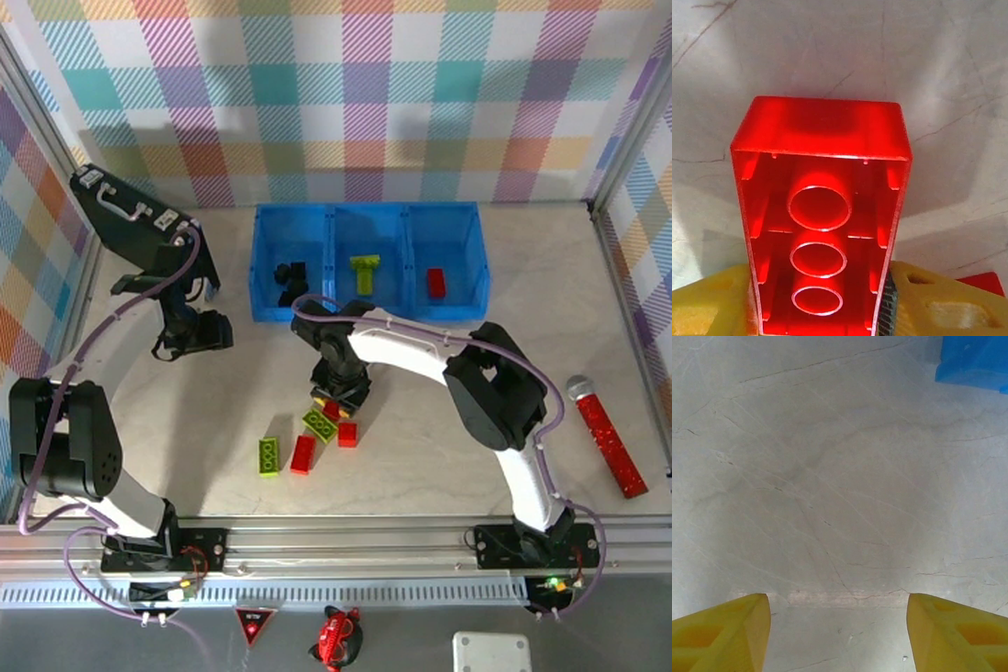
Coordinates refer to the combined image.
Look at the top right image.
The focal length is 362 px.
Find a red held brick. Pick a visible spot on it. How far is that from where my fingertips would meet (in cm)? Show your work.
Where the fingertips would meet: at (820, 283), depth: about 9.3 cm
Red held brick: at (821, 210), depth: about 6.9 cm
Ahead = object depth - fingertip depth = 6.9 - 9.3 = -2.4 cm
Right of the fingertips: about 0.0 cm
Down from the fingertips: about -2.3 cm
Straight-line distance = sqrt(ahead^2 + right^2 + down^2) = sqrt((-2.4)^2 + 0.0^2 + (-2.3)^2) = 3.3 cm
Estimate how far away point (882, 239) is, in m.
0.070
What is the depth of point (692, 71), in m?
0.081
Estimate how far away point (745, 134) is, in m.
0.064
